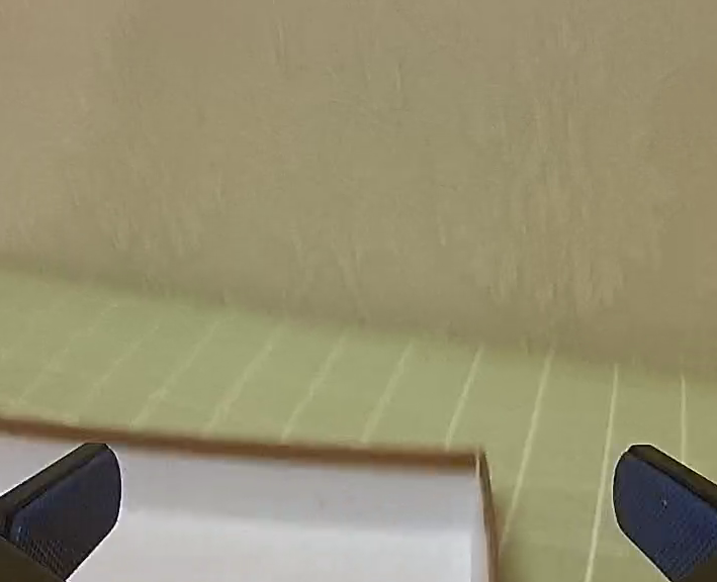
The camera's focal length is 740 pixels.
(1) How far is the surface at (631,293) to the surface at (415,331)?
a. 13.5 centimeters
b. 8.5 centimeters
Solution: a.
(2) What is the depth value of the surface at (407,513)?
a. 10.3 centimeters
b. 6.2 centimeters
c. 29.0 centimeters
d. 17.3 centimeters
Solution: c.
(3) I'd like the distance from the camera to the surface at (631,293).
a. 41.1 centimeters
b. 19.8 centimeters
c. 9.6 centimeters
d. 4.6 centimeters
Solution: a.
